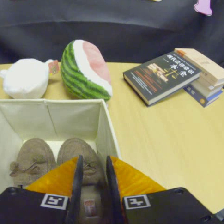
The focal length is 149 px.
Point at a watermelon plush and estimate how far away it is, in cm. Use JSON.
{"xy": [85, 70], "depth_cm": 38.8}
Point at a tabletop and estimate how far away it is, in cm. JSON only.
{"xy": [184, 140], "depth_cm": 36.2}
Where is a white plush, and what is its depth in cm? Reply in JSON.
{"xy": [25, 78], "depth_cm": 36.9}
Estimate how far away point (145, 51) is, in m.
0.761
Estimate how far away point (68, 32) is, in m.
0.636
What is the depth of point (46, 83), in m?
0.425
